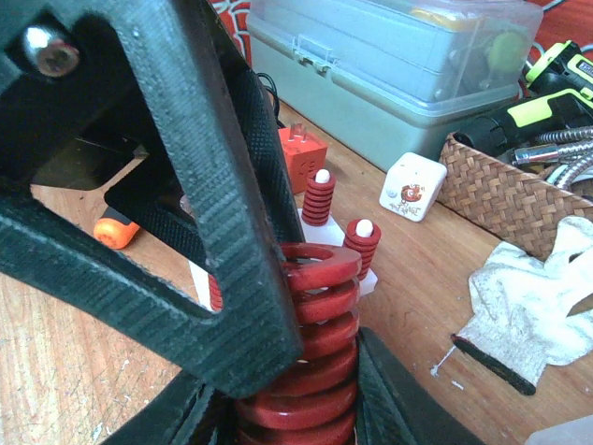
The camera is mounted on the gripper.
Can you tell me whether the white glove at 529,297 or the large red spring at 310,358 is closer to the camera? Tell me briefly. -> Going with the large red spring.
Estimate how far from the lens pixel 61,202 is. Roughly is fine. Tell me briefly. -> Estimated at 39 cm.
Is pixel 552,429 less than 30 cm from the camera? -> Yes
depth from camera for pixel 186,232
Roughly is fine. Tell me briefly. -> Pixel 186,232 sits about 12 cm away.
what is distance of pixel 261,394 to the camera
Roughly is fine. Tell me briefly. -> Roughly 7 cm.
i need the depth for pixel 334,402
Roughly is fine. Tell me briefly. -> 7 cm or so.
please estimate depth for pixel 303,286
Roughly is fine. Tell me briefly. -> About 7 cm from the camera.
What's the depth of pixel 395,329 in this frame? Roughly is fine. Tell me briefly. -> Around 32 cm.
